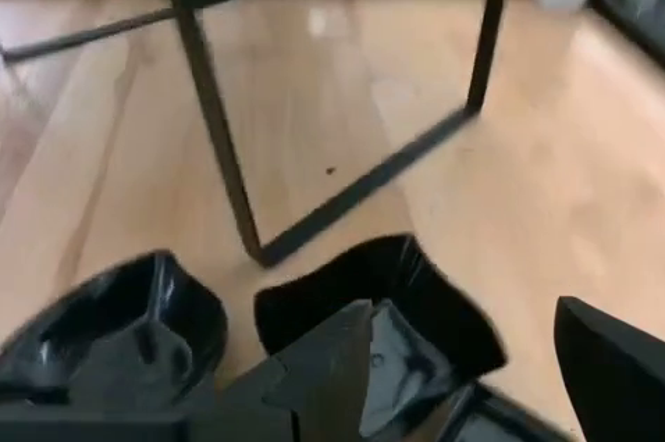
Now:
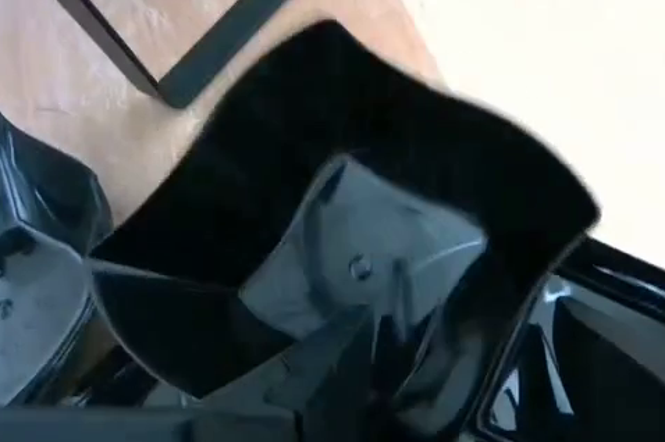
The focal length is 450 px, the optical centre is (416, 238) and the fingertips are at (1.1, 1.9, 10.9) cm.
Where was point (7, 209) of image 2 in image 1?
[154, 310]
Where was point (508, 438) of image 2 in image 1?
out of view
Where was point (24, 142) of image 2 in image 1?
[179, 279]
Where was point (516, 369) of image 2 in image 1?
out of view
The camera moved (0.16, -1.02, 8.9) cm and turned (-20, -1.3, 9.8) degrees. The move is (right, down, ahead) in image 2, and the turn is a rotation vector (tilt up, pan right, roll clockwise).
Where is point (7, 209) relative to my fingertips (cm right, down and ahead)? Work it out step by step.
Match in image 1: (154, 310)
Lens distortion: small
Without the rotation = (154, 310) rotated by (20, 1.3, -9.8) degrees = (173, 194)
Disparity in x = 173 - 7 = 166 px
Pixels from centre = 173 - 416 = -243 px
Depth = (focal length * move right - pixels from centre * move ahead) / disparity = (450 * 0.16 - (-243) * 8.9) / 166 = (72 - (-2162.7)) / 166 = 2234.7 / 166 = 13.5 cm
Right of the camera ~ -12.5 cm
Down from the camera ~ -0.9 cm
From the fingertips = (right, down, depth) - fingertips = (-12.5, -0.9, 13.5) - (1.1, 1.9, 10.9) = (-13.6, -2.8, 2.6) cm
Between the fingers? no
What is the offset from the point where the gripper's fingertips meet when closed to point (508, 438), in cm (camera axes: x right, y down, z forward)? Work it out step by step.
Match in image 1: out of view, so can't triangulate
Depth ~ 10.5 cm
Right of the camera = (x - centre x) * depth / focal length = (508 - 416) * 10.5 / 450 = 2.1 cm
Down from the camera = (y - centre y) * depth / focal length = (438 - 238) * 10.5 / 450 = 4.7 cm
From the fingertips = (right, down, depth) - fingertips = (2.1, 4.7, 10.5) - (1.1, 1.9, 10.9) = (1.0, 2.8, -0.4) cm
Between the fingers? no
